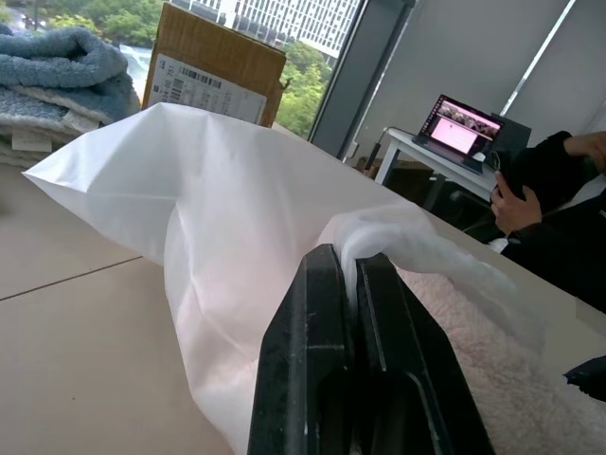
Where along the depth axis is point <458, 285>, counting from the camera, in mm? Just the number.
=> 97
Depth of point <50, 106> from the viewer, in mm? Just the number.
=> 332
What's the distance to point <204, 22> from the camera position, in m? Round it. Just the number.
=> 0.45
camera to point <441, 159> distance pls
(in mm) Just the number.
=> 1292
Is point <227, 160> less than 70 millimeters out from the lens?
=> No.
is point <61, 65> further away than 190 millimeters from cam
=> Yes.
